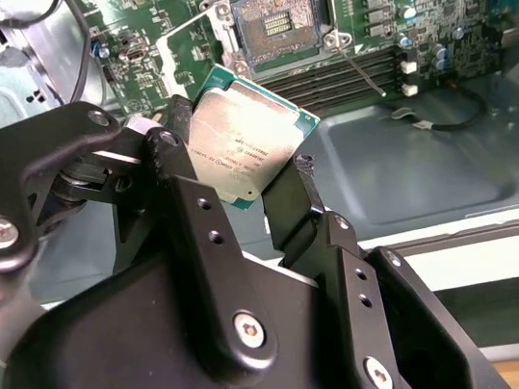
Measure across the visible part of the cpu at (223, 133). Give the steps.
Actual span ≈ 4.2 cm
Endpoints: (191, 116), (284, 165)
Span in the image = √((284 − 191)² + (165 − 116)²) = 105 px
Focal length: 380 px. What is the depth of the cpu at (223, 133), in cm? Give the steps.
Depth = focal length × actual span / span in the image = 380 × 4.2 / 105 = 15.2 cm
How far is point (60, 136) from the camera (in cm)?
9.1
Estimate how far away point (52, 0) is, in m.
0.290
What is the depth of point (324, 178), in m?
0.273
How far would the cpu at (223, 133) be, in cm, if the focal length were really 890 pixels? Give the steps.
Depth = focal length × actual span / span in the image = 890 × 4.2 / 105 = 35.6 cm
